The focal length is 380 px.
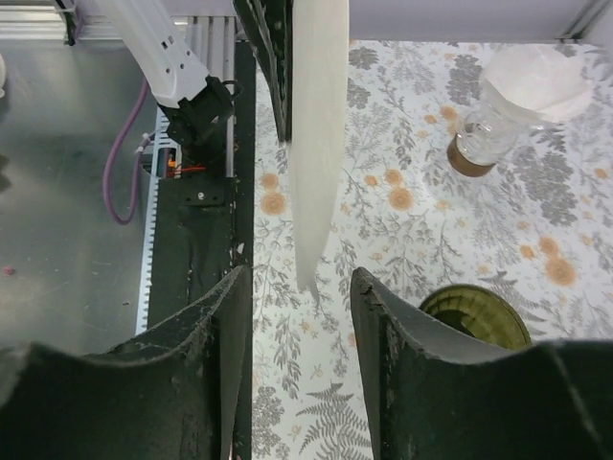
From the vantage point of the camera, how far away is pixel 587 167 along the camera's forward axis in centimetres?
64.4

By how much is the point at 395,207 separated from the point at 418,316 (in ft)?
1.70

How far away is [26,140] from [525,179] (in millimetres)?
824

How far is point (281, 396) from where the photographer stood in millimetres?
482

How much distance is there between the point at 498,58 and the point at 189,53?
35.5 centimetres

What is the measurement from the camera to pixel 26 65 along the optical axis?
657 millimetres

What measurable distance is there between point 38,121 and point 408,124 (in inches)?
24.58

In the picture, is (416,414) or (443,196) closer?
(416,414)

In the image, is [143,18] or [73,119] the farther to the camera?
[73,119]

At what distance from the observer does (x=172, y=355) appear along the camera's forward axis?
6.8 cm

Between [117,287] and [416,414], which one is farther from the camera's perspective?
[117,287]

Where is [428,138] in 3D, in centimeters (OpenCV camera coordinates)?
(21.4, -16.1, 64.7)

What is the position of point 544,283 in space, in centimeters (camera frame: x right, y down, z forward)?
(36.0, 7.8, 55.9)

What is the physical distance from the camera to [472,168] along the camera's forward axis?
1.693ft

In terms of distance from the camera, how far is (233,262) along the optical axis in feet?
1.80

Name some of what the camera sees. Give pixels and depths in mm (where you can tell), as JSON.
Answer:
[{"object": "filter", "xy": [538, 81], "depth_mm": 408}, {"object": "brown band", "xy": [468, 164]}]

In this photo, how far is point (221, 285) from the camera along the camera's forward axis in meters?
0.12

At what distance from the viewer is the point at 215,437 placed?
0.09 metres
